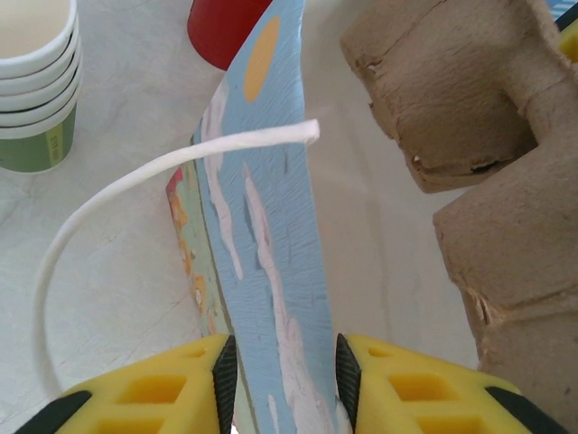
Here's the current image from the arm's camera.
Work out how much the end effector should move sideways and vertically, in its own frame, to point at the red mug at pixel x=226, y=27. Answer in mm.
57 millimetres to the left / 89 millimetres up
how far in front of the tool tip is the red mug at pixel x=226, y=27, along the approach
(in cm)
32.9 centimetres
